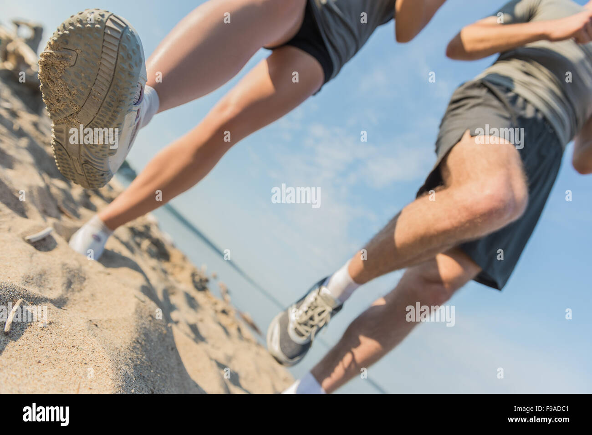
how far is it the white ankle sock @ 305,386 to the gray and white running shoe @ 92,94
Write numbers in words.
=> Seventy-four centimetres.
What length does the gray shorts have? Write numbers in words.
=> Forty-seven centimetres.
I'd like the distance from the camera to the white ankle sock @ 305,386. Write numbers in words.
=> Ninety-five centimetres.
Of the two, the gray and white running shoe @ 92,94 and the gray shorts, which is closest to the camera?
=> The gray and white running shoe.
